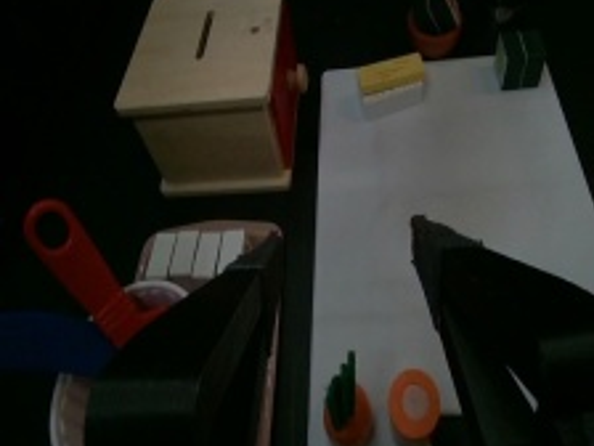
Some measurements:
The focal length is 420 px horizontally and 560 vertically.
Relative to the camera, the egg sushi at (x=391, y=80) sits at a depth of 40.3 centimetres.
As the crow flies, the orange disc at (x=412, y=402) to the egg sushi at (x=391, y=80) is 22.4 centimetres.
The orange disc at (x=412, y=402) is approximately 3.2 centimetres in width.
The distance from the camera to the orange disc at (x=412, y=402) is 27.0 centimetres.
